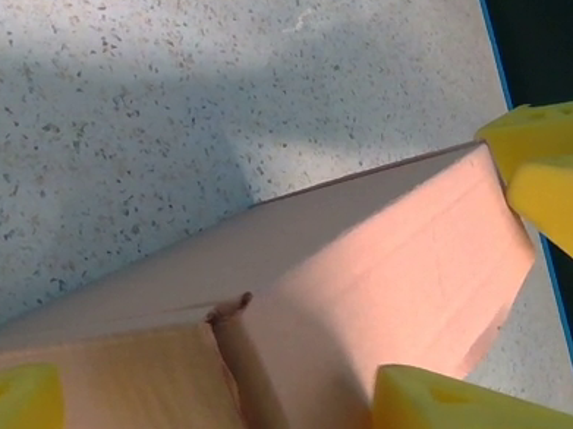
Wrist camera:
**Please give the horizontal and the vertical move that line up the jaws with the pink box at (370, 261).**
0.030 m to the right, then 0.010 m up

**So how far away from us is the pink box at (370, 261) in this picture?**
0.110 m

